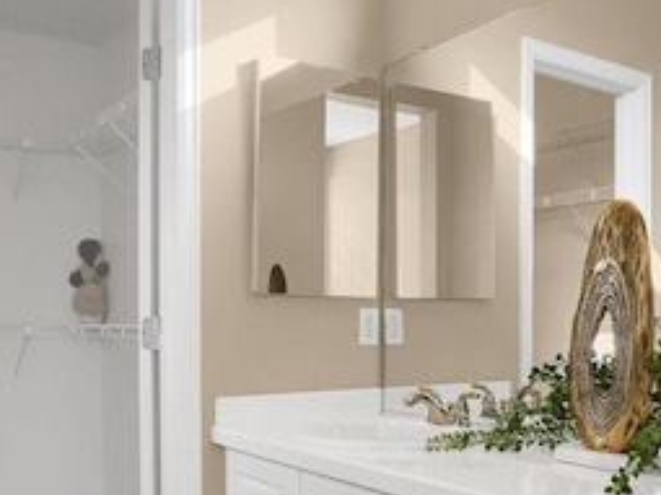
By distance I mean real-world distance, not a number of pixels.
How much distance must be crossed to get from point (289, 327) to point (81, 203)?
9.24 ft

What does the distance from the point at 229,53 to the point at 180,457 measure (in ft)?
3.68

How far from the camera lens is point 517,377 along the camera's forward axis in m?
2.18

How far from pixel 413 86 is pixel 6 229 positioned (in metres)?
2.94

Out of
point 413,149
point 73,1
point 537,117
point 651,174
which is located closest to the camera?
point 651,174

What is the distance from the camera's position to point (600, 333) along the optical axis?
5.84 ft

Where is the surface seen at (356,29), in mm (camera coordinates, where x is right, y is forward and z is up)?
(81, 2754, 659)

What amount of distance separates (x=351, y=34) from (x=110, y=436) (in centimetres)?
301

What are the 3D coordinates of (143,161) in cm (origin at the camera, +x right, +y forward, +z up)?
(-52, 249, 23)

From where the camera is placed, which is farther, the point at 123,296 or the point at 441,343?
the point at 123,296

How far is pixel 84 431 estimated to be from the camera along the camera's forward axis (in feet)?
16.1

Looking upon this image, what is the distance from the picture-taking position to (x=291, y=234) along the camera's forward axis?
253 centimetres

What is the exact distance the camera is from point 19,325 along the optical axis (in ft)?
15.5

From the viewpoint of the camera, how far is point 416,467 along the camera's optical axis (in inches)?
66.9

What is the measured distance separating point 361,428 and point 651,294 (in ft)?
3.06

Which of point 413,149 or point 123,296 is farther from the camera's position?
point 123,296

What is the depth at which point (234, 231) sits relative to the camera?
96.8 inches

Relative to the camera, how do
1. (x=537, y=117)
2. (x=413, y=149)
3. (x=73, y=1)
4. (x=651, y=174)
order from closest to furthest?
(x=651, y=174)
(x=537, y=117)
(x=413, y=149)
(x=73, y=1)

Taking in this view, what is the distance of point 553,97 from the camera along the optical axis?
215 cm

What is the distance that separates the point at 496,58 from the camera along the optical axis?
234cm

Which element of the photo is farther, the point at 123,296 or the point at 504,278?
the point at 123,296

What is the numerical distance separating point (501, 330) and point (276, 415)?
69 cm

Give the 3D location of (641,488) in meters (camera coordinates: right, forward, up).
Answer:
(0.55, 1.48, -0.42)
